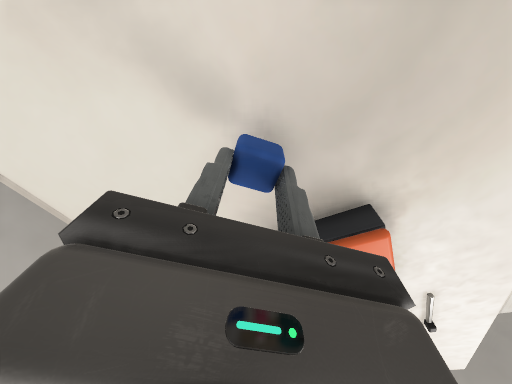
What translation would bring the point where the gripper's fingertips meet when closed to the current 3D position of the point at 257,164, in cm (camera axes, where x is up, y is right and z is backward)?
(0.0, 0.2, 1.5)

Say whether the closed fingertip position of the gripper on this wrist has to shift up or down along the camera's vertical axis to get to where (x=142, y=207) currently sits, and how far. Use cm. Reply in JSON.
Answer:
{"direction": "down", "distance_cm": 2.6}

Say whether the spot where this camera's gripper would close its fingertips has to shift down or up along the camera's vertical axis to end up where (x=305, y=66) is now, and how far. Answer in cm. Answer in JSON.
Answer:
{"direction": "up", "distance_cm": 8.8}

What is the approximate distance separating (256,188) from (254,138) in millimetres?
40

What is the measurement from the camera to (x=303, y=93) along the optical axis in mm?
170

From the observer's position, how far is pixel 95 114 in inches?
7.42

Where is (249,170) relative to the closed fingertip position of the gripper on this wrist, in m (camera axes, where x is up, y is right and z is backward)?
(-0.004, -0.004, 0.012)

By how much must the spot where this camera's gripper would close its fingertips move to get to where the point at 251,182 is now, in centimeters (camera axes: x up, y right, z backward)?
(-1.3, -0.3, 0.6)

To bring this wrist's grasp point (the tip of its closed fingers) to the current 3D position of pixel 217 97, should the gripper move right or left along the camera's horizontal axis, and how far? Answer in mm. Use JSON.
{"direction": "left", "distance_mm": 36}

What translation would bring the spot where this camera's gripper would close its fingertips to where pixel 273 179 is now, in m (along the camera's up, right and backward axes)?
(-0.011, 0.014, 0.008)

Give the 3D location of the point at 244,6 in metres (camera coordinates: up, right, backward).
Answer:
(0.140, -0.009, -0.137)

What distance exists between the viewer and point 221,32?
14.6cm

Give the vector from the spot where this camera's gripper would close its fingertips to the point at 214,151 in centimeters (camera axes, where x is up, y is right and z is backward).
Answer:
(2.6, -4.7, -5.7)

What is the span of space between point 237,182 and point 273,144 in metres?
0.043

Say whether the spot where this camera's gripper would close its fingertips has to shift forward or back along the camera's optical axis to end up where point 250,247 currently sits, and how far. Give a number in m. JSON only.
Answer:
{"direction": "back", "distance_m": 0.091}

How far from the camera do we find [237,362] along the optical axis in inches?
1.44

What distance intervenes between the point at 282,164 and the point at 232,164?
38 mm

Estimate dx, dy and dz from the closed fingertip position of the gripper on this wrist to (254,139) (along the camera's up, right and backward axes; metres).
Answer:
(0.021, -0.001, 0.006)

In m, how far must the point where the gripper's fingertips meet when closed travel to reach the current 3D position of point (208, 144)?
0.081

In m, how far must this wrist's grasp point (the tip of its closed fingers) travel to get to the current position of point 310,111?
0.085
